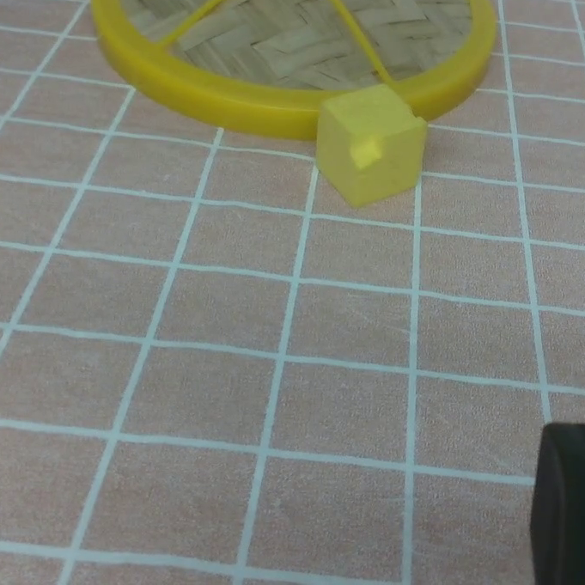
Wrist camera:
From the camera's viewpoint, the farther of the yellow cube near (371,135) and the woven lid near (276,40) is the woven lid.
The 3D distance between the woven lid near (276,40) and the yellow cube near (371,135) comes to 11.0 cm.
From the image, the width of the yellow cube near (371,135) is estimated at 5.7 cm.
